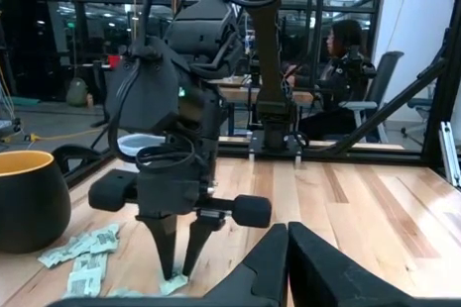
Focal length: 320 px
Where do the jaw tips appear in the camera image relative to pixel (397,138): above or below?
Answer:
below
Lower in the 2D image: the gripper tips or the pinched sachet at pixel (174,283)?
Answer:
the pinched sachet at pixel (174,283)
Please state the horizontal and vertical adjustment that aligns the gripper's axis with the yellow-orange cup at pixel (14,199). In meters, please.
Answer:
0.284 meters to the left; 0.084 meters down
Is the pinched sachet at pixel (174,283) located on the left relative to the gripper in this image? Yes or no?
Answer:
yes
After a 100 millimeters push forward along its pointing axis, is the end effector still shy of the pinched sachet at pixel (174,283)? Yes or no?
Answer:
yes
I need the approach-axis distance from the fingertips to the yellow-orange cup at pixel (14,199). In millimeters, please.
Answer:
226 millimeters
